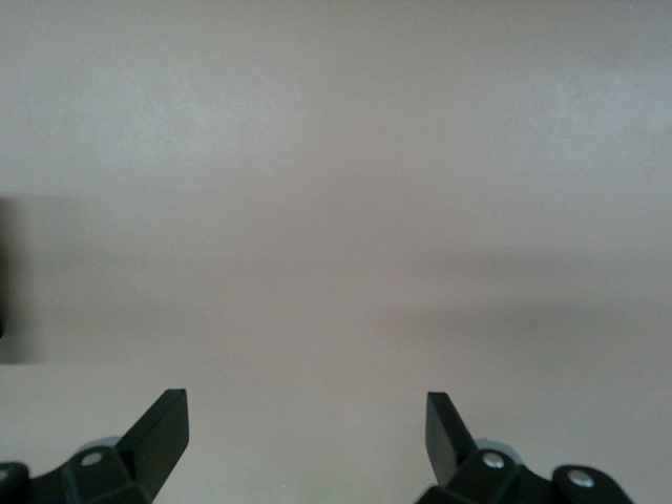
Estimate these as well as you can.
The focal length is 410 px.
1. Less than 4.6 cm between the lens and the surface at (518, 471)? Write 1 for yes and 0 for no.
0
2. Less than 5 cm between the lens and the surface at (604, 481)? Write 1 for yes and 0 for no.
0
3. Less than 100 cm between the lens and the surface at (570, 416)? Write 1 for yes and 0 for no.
1
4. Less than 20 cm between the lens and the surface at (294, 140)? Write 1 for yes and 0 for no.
0
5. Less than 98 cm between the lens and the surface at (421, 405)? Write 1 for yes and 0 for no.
1
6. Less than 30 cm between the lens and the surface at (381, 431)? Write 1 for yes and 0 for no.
0
